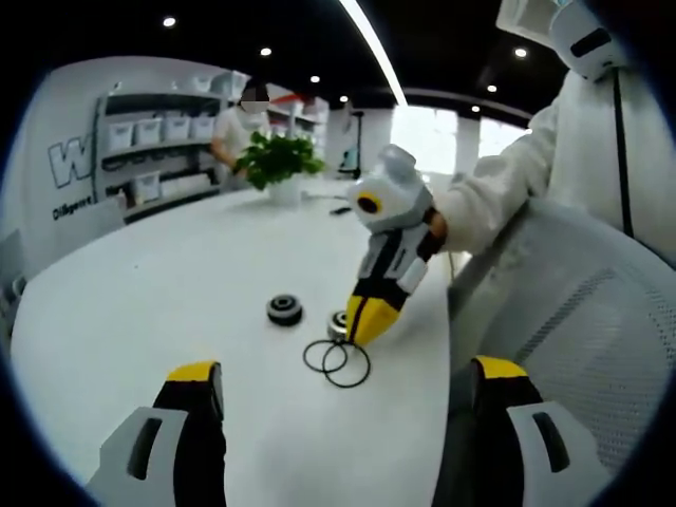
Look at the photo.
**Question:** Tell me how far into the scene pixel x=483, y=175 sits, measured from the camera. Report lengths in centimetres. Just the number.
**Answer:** 27.8

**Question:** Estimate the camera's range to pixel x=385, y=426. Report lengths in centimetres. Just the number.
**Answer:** 13.9

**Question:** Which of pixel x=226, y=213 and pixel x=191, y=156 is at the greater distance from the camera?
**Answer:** pixel x=191, y=156

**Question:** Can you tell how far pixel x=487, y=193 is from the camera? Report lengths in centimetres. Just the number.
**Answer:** 23.7

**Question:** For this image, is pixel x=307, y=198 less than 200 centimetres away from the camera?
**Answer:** Yep

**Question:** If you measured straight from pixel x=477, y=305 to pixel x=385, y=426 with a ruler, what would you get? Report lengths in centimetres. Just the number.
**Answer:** 22.3

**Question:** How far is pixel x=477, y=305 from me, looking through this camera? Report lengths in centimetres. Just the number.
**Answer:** 27.9

